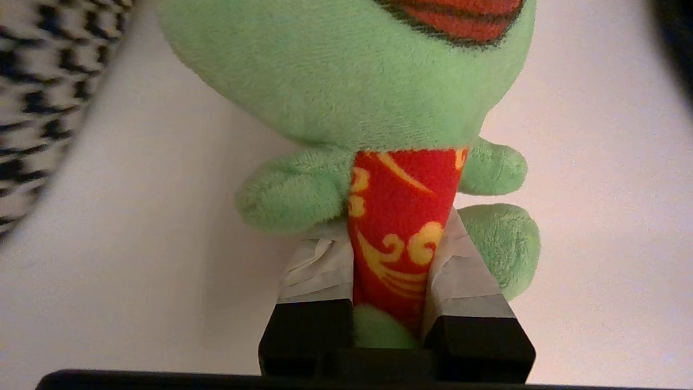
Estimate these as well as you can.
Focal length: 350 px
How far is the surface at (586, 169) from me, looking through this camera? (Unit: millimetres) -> Close to 244 mm.
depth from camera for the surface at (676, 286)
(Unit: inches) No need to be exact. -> Roughly 9 in.
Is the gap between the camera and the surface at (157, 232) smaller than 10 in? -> yep
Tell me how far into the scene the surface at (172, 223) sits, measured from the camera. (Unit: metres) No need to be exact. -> The depth is 0.16 m.
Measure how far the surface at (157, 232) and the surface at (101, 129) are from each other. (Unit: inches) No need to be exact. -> I'd say 2 in.
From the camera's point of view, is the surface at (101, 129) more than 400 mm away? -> nope
